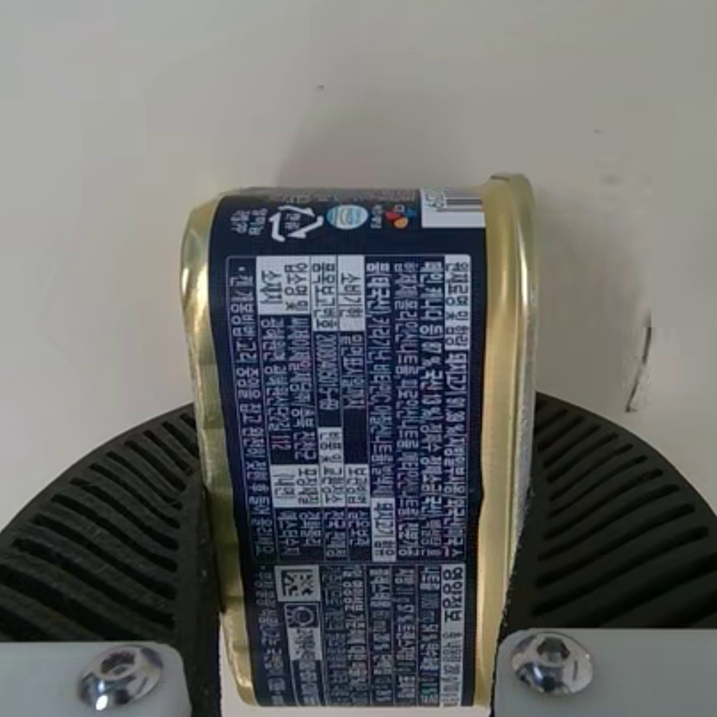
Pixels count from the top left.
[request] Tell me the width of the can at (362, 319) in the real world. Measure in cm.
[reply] 4.5
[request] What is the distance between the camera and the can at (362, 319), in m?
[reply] 0.091
